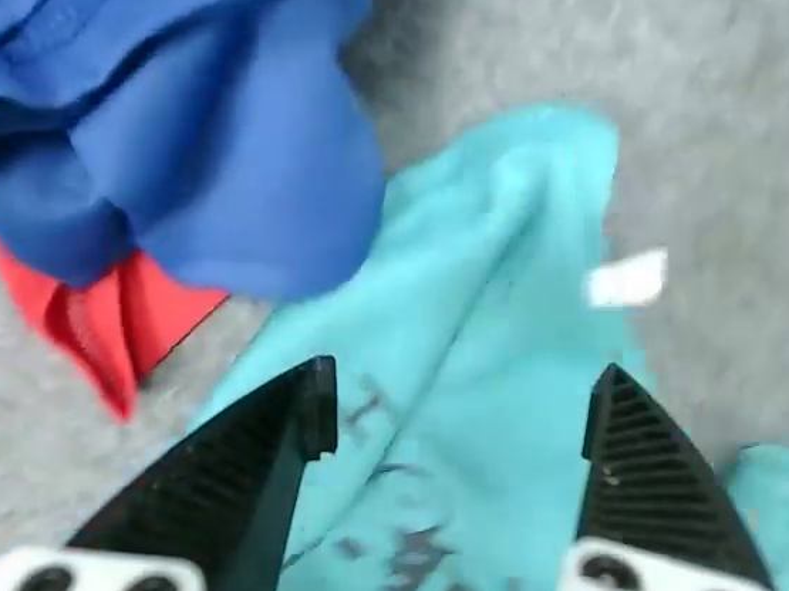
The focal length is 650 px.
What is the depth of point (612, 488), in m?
0.09
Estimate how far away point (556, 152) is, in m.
0.18
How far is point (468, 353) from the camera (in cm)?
20.3
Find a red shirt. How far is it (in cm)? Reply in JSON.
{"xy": [103, 321], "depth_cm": 18.6}
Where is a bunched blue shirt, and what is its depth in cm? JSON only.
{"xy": [175, 131], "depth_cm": 14.1}
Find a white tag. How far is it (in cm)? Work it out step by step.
Location: (630, 277)
Endpoints: (588, 296), (667, 270)
Size in pixels = sqrt((667 - 588)^2 + (296 - 270)^2) = 83 px
Actual size: about 2.6 cm
Depth = focal length * actual size / size in pixels = 650 * 2.6 / 83 = 20.4 cm
